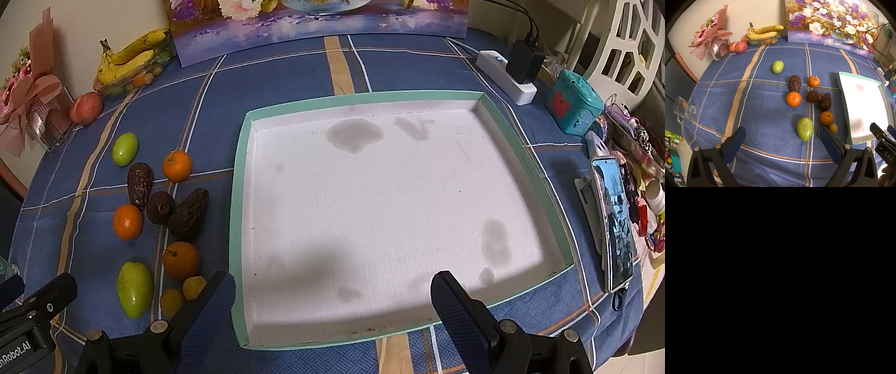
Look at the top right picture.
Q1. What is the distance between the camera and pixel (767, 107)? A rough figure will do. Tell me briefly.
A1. About 24 cm from the camera.

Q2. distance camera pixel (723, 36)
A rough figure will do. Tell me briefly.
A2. Close to 27 cm.

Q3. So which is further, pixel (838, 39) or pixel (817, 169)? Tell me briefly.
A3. pixel (838, 39)

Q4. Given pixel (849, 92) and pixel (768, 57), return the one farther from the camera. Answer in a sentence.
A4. Pixel (768, 57) lies farther out.

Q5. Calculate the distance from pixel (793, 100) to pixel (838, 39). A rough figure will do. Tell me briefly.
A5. roughly 44 cm

